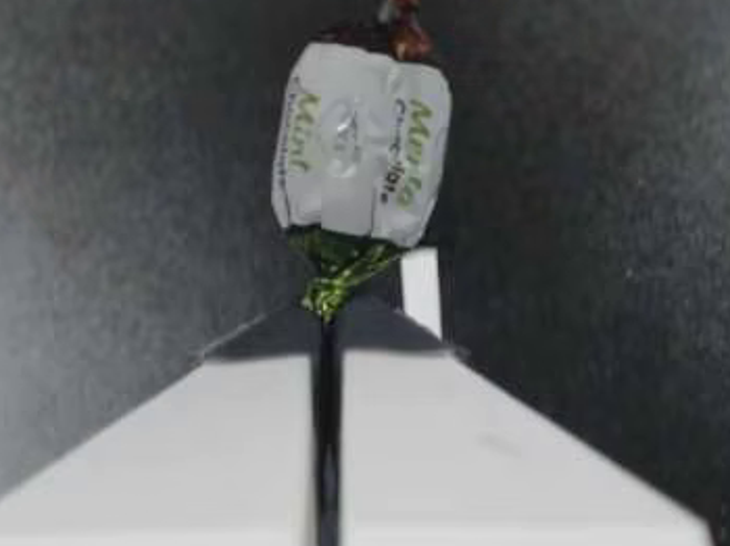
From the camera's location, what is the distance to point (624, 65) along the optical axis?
369 mm

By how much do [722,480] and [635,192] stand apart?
7.9 cm

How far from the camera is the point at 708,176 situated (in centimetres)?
35.9

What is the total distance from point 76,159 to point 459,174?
0.345 ft

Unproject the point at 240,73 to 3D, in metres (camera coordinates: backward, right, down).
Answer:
(-0.371, -0.034, -0.055)

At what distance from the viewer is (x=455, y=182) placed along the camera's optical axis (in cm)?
36.1

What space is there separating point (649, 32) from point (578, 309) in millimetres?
82

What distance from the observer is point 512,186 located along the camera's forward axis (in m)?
0.360

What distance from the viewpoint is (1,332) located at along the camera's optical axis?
0.353 metres

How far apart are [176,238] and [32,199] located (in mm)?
42

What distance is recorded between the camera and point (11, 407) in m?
0.347

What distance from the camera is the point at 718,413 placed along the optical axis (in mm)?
341

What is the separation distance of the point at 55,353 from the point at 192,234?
0.049 meters

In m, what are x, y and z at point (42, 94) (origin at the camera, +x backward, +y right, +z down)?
(-0.372, -0.090, -0.050)

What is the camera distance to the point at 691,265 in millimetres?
352

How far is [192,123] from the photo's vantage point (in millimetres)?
368

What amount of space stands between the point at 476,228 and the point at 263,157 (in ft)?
0.200

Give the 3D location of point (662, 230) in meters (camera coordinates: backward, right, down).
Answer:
(-0.355, 0.078, -0.011)
